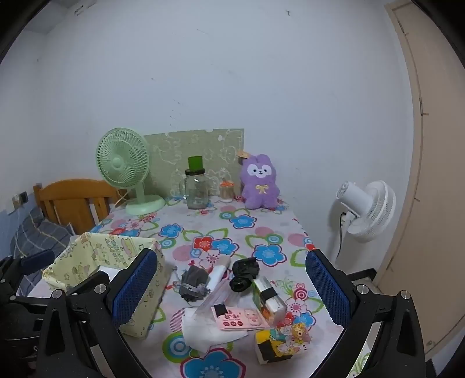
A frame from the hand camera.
(1) Along the camera axes (x right, y down, z forward), how far is the purple plush rabbit from the camera in each direction? Give signed values in cm.
Solution: (10.4, -2.9, 61.9)
